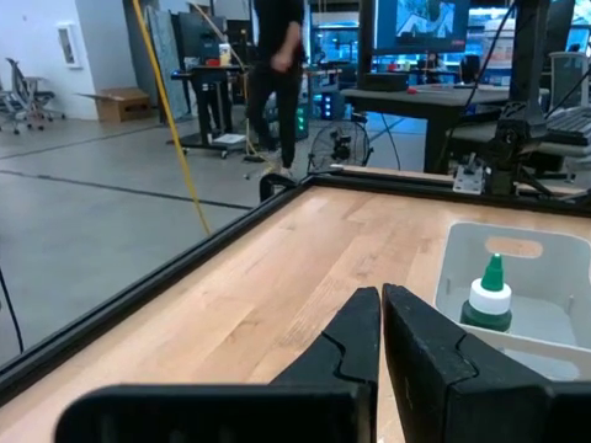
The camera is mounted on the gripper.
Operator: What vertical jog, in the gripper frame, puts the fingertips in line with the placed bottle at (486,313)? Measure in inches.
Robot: It's 3.9 inches down in the gripper's frame.
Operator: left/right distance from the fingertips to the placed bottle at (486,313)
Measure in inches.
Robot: Maybe 3.6 inches right.
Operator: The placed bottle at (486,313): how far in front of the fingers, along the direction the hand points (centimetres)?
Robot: Roughly 14.6 centimetres.
